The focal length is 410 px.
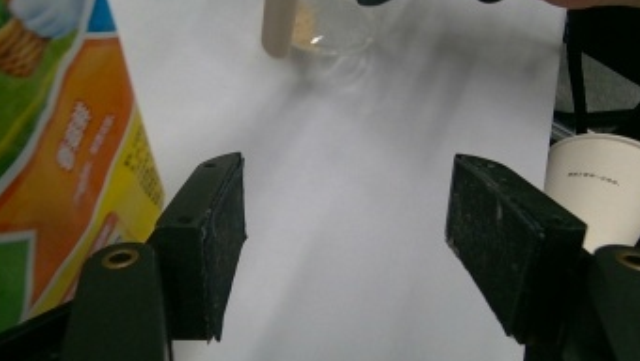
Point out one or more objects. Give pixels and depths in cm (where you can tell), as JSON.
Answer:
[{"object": "white paper cup", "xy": [610, 187], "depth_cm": 27.1}, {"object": "pouch", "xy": [12, 141], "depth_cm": 8.7}, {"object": "beige handle", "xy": [285, 0]}]

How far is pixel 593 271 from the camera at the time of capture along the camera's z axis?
0.068 metres

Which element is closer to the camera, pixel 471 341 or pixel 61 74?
pixel 61 74

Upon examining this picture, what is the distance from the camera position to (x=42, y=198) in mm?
101

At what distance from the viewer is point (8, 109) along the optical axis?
0.083 meters

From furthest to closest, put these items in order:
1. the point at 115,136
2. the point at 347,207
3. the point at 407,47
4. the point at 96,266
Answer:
the point at 407,47 > the point at 347,207 > the point at 115,136 > the point at 96,266

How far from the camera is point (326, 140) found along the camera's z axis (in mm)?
261

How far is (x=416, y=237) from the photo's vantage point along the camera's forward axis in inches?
9.68

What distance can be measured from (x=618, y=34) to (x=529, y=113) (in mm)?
1120

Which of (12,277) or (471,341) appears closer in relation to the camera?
(12,277)

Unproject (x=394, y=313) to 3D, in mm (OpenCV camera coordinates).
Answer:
(40, 71, 221)

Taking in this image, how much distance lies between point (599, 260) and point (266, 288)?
16.2 cm

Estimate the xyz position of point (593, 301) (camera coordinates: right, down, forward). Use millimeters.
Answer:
(43, 19, 66)

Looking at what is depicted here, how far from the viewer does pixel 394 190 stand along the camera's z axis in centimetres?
25.7

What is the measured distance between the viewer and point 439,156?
0.280m

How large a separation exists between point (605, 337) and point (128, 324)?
70 millimetres

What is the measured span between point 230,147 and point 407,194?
0.113m

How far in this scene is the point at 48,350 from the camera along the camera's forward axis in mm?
65
